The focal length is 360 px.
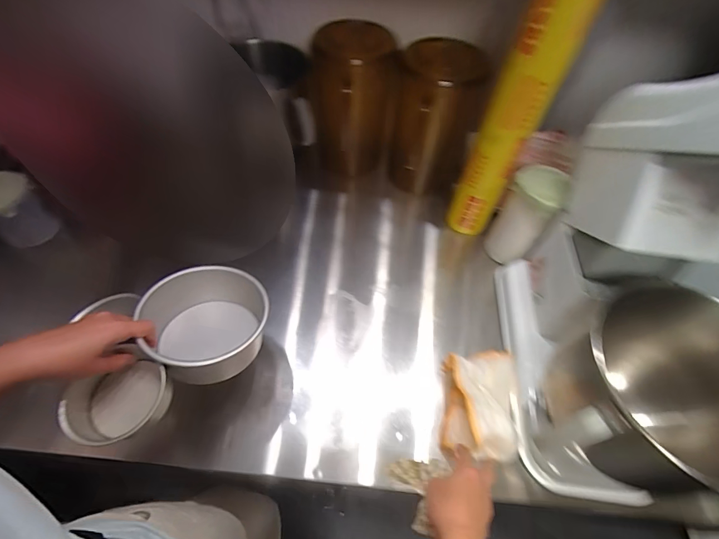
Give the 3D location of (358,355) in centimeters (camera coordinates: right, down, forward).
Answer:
(-0.1, 15.4, 63.8)

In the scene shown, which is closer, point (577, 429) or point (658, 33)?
point (577, 429)

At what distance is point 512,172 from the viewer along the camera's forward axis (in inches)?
25.82

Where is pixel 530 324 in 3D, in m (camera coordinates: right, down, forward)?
(0.345, 0.111, 0.722)

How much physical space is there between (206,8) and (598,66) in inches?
33.73

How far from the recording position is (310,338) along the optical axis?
2.141 feet

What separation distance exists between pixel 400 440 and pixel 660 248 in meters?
0.441

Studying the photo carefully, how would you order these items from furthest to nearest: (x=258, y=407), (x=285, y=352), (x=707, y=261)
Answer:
(x=285, y=352)
(x=258, y=407)
(x=707, y=261)

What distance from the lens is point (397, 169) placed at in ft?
2.788

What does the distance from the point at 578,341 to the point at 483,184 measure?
0.345m

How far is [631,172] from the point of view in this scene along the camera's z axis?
1.470 feet

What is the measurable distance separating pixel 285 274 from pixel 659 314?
59.2cm

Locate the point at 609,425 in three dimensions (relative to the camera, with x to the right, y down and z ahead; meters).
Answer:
(0.257, 0.160, 0.368)

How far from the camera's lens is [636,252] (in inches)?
17.81

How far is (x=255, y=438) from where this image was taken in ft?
1.792

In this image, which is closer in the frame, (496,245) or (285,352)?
(285,352)

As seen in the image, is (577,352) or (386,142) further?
(386,142)

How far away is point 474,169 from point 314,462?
580 mm

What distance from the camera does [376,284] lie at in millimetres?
721

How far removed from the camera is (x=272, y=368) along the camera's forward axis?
2.034 ft

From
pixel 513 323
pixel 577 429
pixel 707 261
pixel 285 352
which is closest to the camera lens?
pixel 577 429

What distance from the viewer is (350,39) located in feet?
2.233

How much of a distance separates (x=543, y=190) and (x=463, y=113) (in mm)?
212
